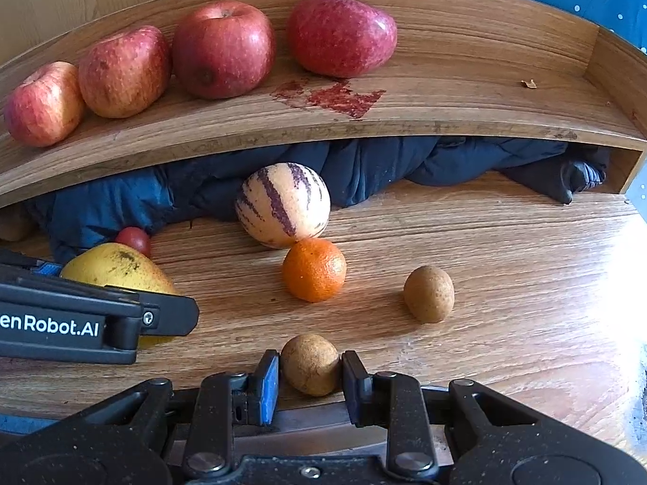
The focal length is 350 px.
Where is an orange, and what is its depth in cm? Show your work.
Pixel: (315, 263)
Edge pixels: (306, 301), (322, 238)
Size in pixels = √((322 − 306)² + (301 − 238)²) = 65 px
True size ≈ 3.3 cm
Depth = focal length × true size / size in pixels = 350 × 3.3 / 65 = 17.8 cm
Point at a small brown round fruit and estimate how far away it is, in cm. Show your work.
Pixel: (428, 289)
Edge pixels: (428, 265), (428, 322)
Size in pixels = 322 − 265 = 57 px
True size ≈ 2.9 cm
Depth = focal length × true size / size in pixels = 350 × 2.9 / 57 = 17.8 cm
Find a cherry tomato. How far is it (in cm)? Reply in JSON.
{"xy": [131, 236], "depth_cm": 20.0}
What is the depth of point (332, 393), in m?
0.151
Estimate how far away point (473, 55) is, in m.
0.230
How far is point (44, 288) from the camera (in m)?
0.069
